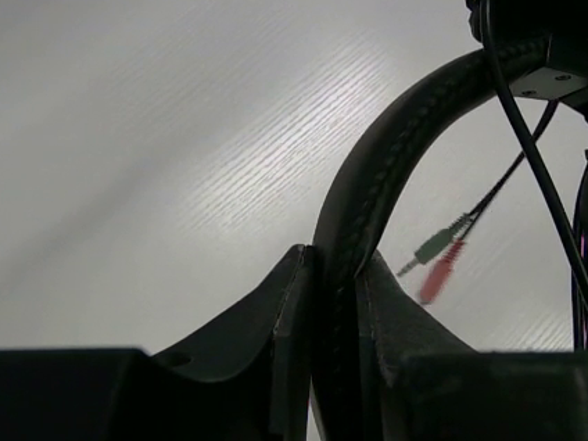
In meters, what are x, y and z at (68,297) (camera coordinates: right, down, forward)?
(-0.147, 0.050, 0.376)

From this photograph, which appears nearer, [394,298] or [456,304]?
[394,298]

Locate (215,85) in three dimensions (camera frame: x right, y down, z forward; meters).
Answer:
(-0.058, -0.102, 0.414)

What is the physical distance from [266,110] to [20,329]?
0.725 feet

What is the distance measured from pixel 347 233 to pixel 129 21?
0.36 m

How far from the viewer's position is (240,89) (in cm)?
41.4

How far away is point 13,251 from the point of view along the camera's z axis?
381 millimetres

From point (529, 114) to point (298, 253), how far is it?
0.35 meters

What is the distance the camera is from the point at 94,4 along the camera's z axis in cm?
42.3

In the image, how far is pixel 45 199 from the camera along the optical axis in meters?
0.39

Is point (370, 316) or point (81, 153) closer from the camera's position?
point (370, 316)

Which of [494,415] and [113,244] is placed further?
[113,244]

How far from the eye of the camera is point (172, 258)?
0.39 meters

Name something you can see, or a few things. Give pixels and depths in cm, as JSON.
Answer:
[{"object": "headband", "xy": [388, 154], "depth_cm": 12.5}]

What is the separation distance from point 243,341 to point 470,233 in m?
0.34

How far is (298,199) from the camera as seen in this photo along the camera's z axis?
0.40 meters

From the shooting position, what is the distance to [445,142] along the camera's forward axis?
1.357 feet

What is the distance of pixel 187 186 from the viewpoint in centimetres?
39.6
